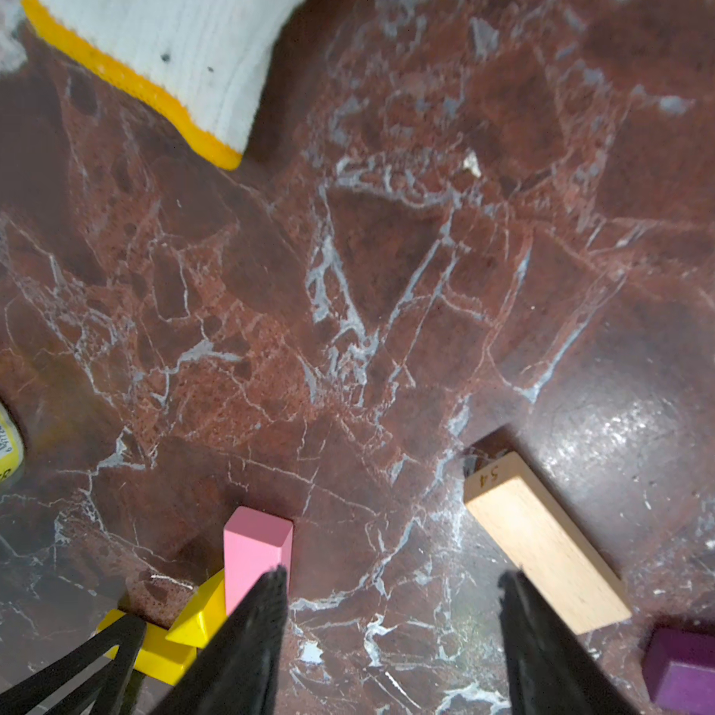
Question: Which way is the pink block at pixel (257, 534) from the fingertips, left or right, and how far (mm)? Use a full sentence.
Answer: In the left-right direction, the pink block at pixel (257, 534) is displaced from the claw by 63 millimetres to the left.

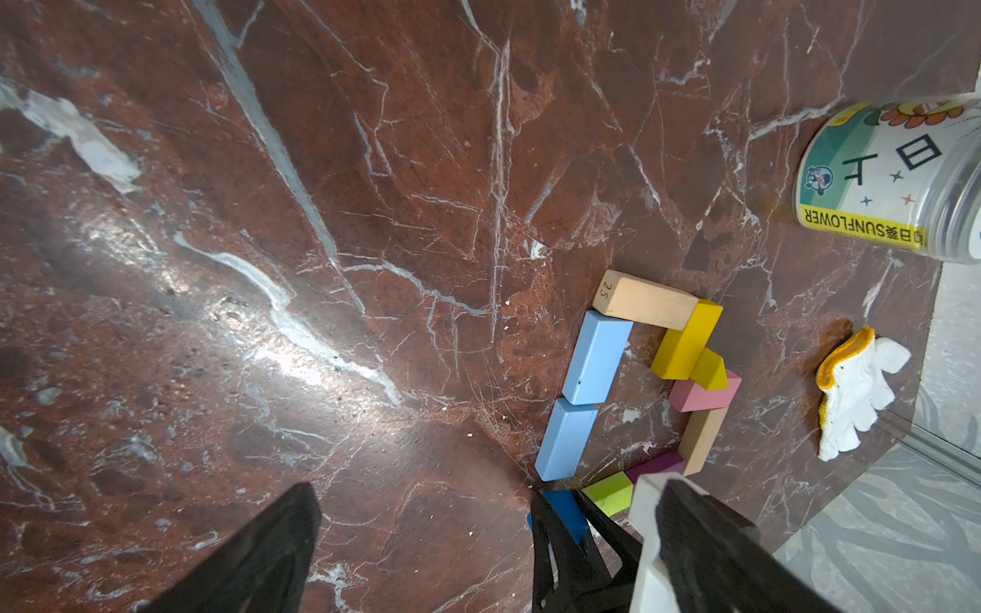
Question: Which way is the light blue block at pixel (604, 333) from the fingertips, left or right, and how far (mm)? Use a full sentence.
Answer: In the left-right direction, the light blue block at pixel (604, 333) is displaced from the claw by 74 millimetres to the right.

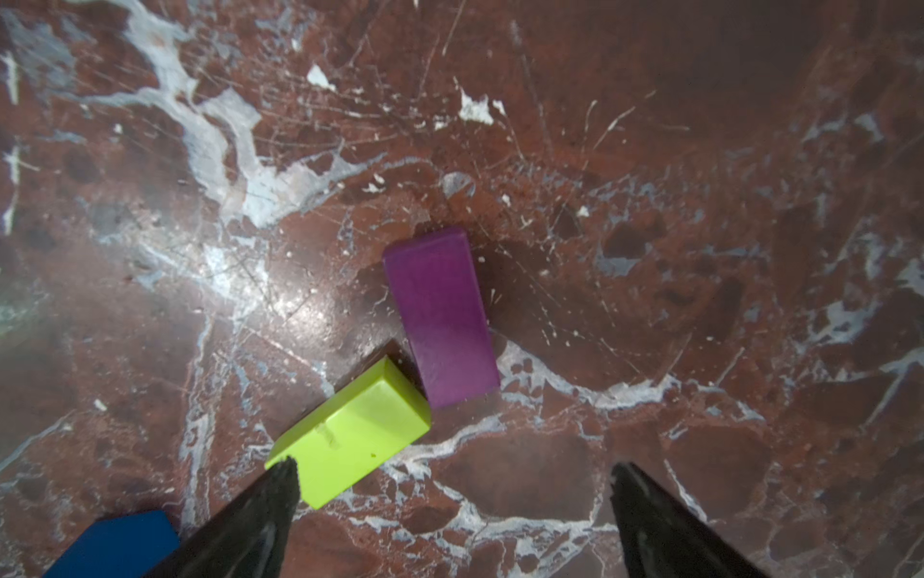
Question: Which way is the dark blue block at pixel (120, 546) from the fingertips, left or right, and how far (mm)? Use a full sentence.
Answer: In the left-right direction, the dark blue block at pixel (120, 546) is displaced from the claw by 140 millimetres to the left.

